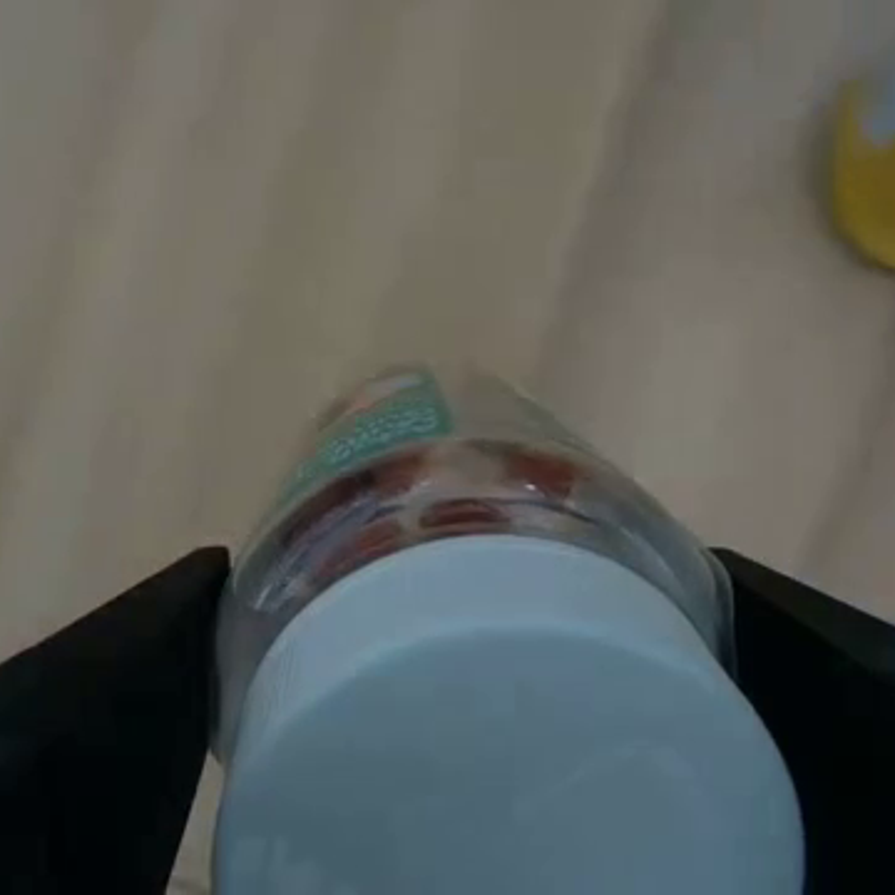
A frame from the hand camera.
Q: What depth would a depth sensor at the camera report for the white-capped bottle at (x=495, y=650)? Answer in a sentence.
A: It's roughly 2.4 inches from the lens.
